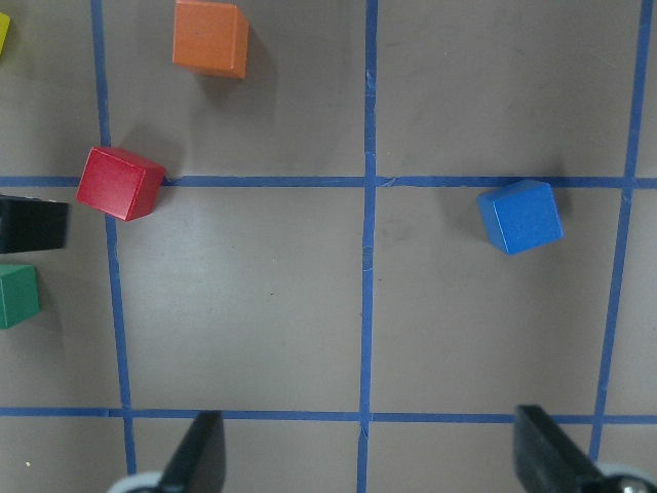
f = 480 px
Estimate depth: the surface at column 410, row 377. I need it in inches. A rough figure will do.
19 inches, roughly.
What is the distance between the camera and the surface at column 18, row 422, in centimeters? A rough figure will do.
Somewhere near 50 centimeters.
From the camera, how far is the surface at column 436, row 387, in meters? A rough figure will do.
It's about 0.48 meters away.
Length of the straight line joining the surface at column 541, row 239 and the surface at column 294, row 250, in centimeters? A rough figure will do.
The distance is about 22 centimeters.
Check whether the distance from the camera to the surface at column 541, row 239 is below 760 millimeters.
Yes
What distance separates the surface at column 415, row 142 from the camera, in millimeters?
435 millimeters.
